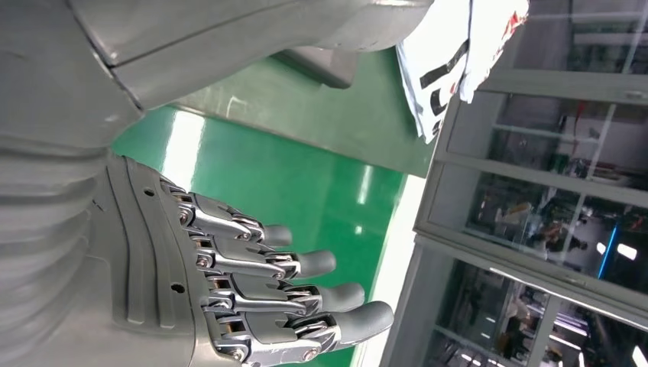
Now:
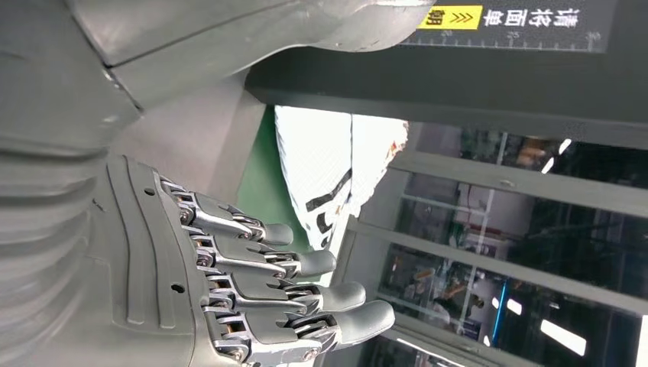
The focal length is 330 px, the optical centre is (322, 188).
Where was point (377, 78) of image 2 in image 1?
out of view
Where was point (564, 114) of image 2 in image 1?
out of view
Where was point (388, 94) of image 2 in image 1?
out of view
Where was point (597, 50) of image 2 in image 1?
out of view
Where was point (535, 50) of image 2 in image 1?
out of view
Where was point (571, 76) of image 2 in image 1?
out of view
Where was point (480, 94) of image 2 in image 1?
out of view
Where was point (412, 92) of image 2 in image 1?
out of view
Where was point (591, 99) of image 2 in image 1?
out of view
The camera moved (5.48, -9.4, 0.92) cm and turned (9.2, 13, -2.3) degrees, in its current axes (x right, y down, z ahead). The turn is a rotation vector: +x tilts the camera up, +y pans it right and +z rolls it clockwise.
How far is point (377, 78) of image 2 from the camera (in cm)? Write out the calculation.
In image 1: out of view, so can't triangulate
Depth: about 24.7 cm
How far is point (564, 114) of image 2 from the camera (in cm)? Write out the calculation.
In image 1: out of view, so can't triangulate
Depth: about 20.5 cm
